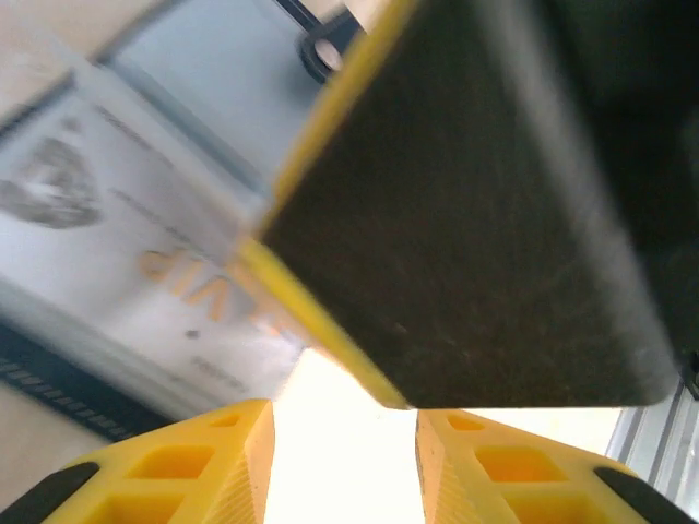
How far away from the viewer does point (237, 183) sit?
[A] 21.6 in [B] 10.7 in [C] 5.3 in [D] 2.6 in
[C] 5.3 in
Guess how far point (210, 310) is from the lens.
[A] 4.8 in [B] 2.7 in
[A] 4.8 in
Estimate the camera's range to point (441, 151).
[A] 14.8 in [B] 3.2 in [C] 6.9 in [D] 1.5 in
[D] 1.5 in
